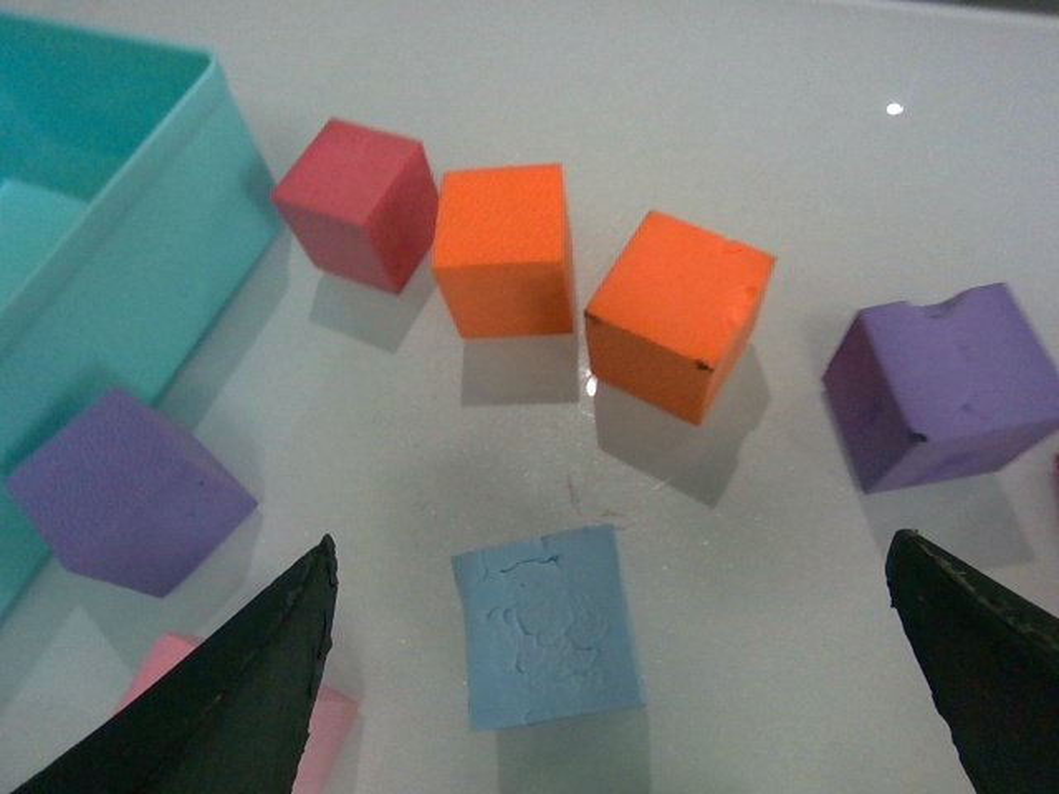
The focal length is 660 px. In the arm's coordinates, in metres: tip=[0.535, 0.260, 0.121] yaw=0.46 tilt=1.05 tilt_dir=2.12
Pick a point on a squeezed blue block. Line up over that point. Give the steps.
Squeezed blue block: pixel (546, 616)
Spot straight below the gripper: (611, 672)
Error right in the picture ≈ -0.021 m
Error up in the picture ≈ 0.018 m
Picture right, in the arm's axes = (cos(yaw), sin(yaw)) = (cos(0.46), sin(0.46)) = (0.896, 0.444)
Picture up, in the arm's axes = (-sin(yaw), cos(yaw)) = (-0.444, 0.896)
Move = error right * picture right + error up * picture up = -0.021 * (0.896, 0.444) + 0.018 * (-0.444, 0.896) = (-0.027, 0.007) m
Goal = tip + move = (0.535, 0.260) + (-0.027, 0.007) = (0.508, 0.267) m
Distance to move = sqrt((-0.027)^2 + 0.007^2) = 0.028 m
Already lined up (within 0.02 m)? 0.028 >= 0.02, so no
